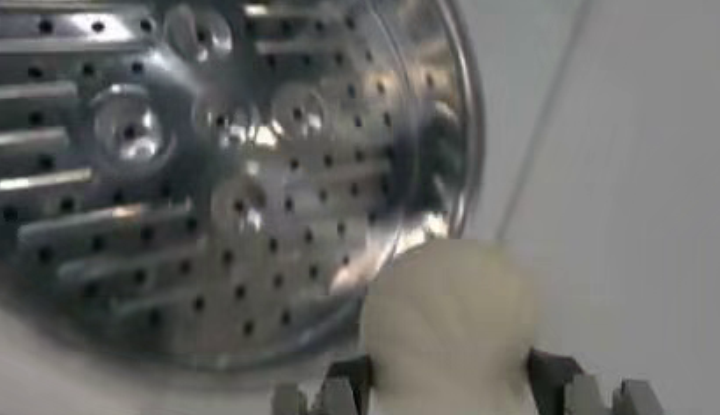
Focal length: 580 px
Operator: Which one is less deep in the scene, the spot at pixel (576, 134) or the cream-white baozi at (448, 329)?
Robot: The cream-white baozi at (448, 329)
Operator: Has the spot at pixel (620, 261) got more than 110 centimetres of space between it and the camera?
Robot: No
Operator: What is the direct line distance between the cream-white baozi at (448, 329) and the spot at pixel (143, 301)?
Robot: 18.5 centimetres
